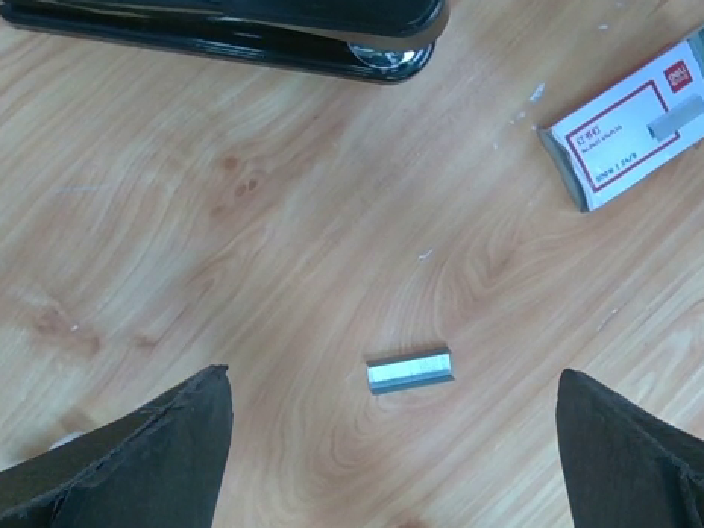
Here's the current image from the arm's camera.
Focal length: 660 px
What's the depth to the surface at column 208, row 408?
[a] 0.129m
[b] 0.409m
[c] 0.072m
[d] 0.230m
[a] 0.129m
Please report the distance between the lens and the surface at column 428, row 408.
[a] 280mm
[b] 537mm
[a] 280mm
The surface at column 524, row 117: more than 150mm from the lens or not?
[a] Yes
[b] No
[a] Yes
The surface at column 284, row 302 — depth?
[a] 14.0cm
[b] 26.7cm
[b] 26.7cm
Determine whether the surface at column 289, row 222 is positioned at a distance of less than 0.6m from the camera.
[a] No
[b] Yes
[b] Yes
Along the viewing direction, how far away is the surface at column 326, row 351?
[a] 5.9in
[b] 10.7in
[b] 10.7in
